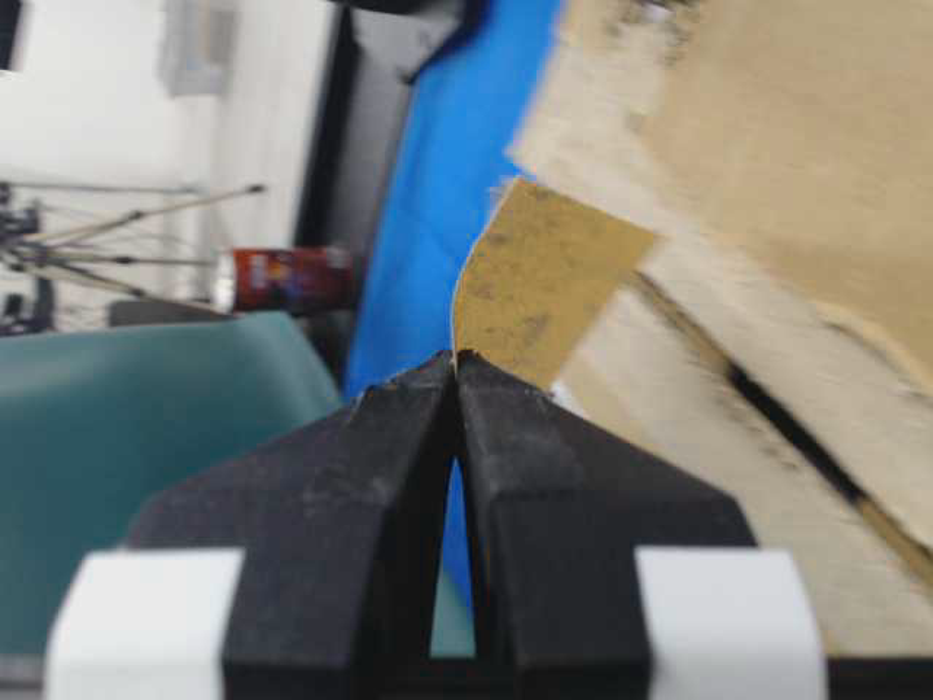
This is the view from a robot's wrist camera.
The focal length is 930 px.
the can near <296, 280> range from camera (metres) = 0.85
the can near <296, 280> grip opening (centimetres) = 5
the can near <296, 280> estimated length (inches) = 5
